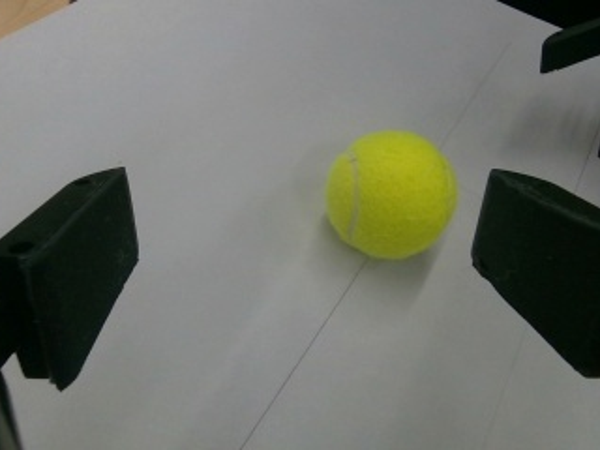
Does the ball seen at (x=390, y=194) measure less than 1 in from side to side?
No
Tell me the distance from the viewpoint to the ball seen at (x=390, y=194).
Around 7.3 in.
